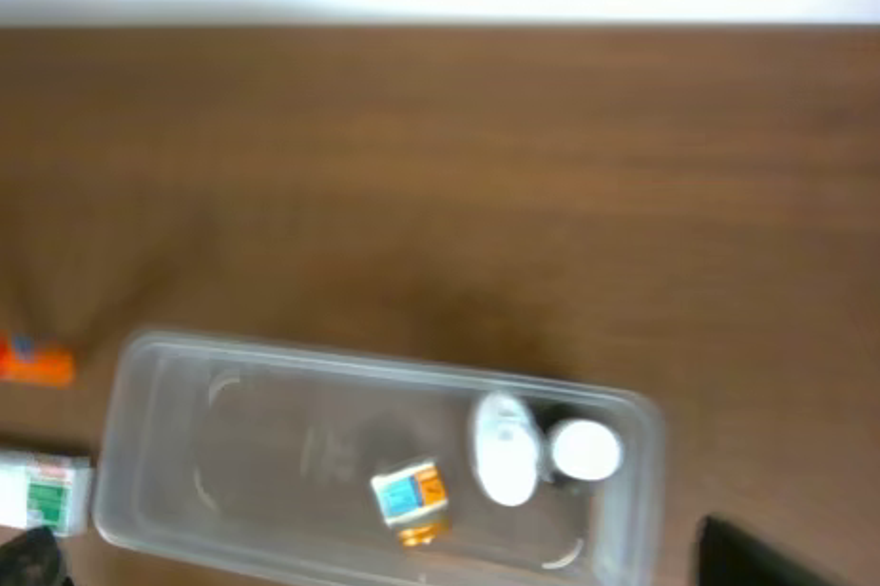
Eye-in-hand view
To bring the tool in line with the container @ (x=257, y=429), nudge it left.
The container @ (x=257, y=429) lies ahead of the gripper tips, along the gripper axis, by 33 centimetres.
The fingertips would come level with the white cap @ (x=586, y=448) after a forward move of 19 centimetres.
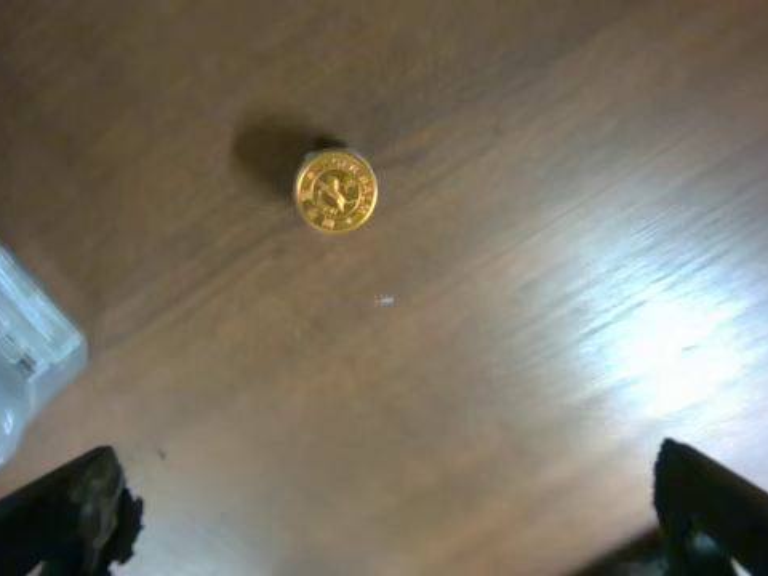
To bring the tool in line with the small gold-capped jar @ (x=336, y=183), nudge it left.
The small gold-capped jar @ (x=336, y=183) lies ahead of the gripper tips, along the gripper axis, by 17 centimetres.
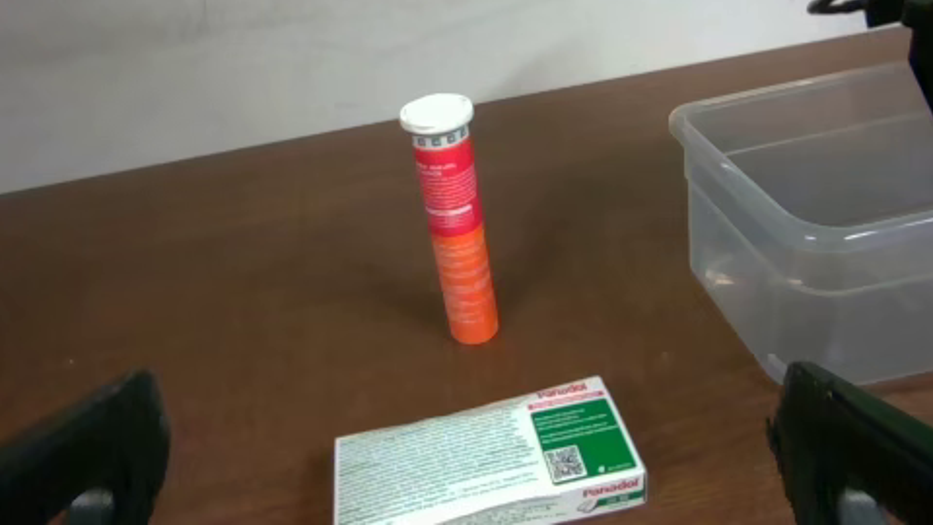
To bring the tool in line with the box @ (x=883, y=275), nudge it right.
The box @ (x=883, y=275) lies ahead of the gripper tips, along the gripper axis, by 13 centimetres.
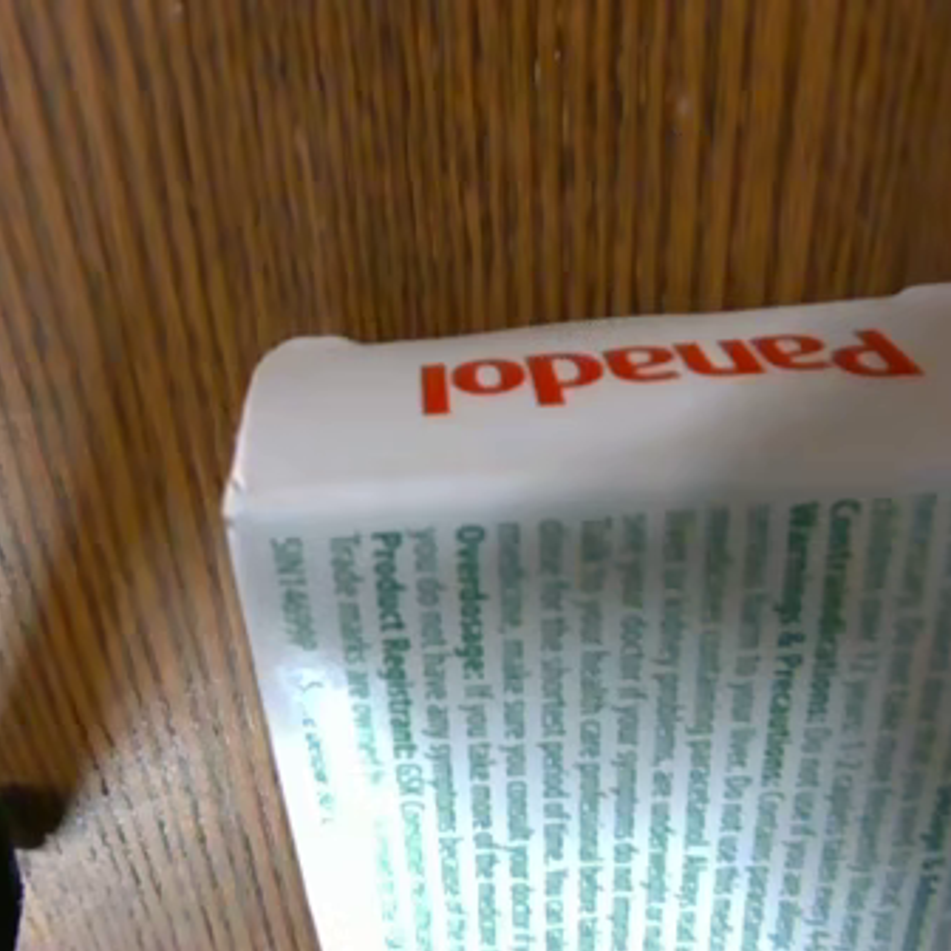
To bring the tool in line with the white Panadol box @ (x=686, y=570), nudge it right.
